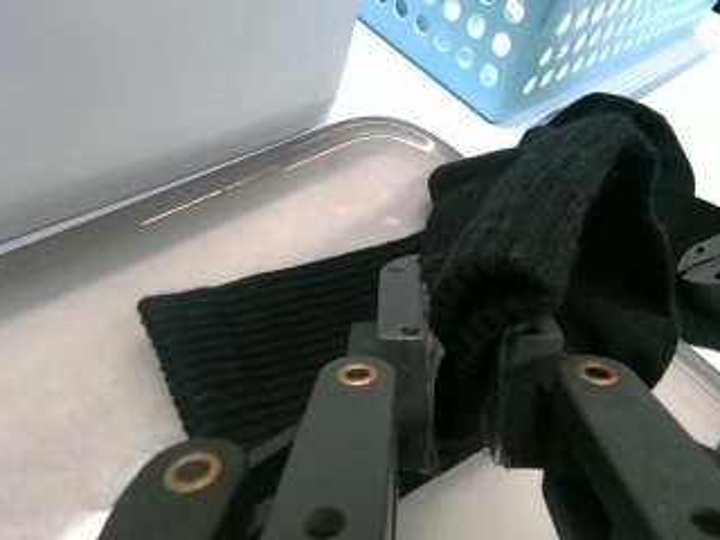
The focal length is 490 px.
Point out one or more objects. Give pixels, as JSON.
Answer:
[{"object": "sock", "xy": [574, 203]}]

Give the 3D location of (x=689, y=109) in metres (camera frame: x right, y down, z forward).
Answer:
(0.203, -0.099, 0.284)

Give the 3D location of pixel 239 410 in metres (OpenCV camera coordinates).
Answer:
(-0.028, 0.033, 0.118)

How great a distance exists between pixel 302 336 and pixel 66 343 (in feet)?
0.202

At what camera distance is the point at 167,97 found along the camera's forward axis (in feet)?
0.468

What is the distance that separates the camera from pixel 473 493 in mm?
128

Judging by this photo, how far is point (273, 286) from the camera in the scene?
14.5cm

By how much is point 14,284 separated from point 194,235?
4.9 cm

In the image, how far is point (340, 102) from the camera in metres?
0.219

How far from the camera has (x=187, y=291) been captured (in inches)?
5.51

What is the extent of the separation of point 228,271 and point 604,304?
119 millimetres

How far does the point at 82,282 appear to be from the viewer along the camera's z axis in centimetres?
14.5

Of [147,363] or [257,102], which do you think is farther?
[257,102]

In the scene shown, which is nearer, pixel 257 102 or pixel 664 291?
pixel 664 291

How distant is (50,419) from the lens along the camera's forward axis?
0.401 ft

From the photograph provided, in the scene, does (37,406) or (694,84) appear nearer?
(37,406)

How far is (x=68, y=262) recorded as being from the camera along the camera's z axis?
147 millimetres

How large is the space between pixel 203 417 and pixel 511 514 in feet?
0.273
